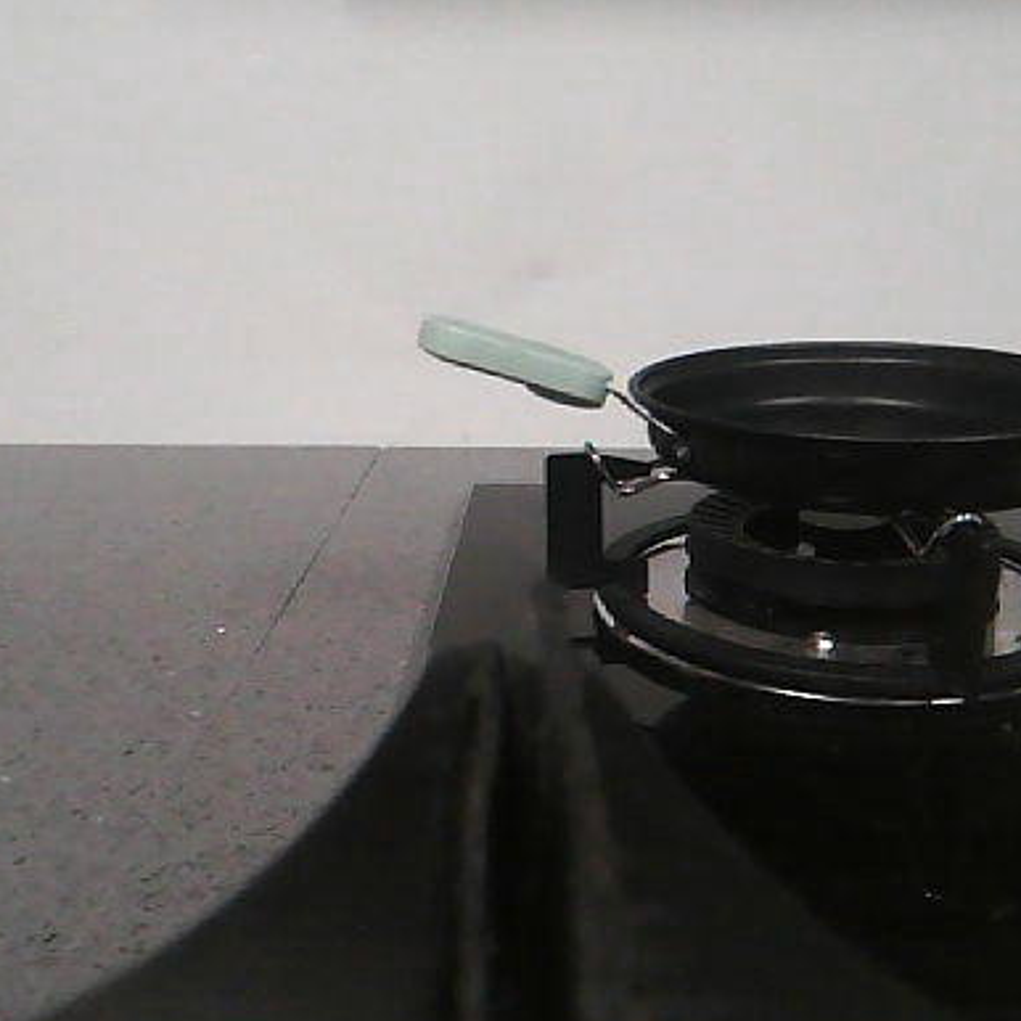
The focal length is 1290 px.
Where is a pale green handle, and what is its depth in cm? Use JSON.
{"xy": [564, 376], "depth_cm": 41.0}
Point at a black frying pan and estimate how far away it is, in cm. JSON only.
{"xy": [987, 411], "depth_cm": 48.5}
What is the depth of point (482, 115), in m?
0.702
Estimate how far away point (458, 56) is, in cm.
69.4
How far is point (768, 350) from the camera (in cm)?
53.7
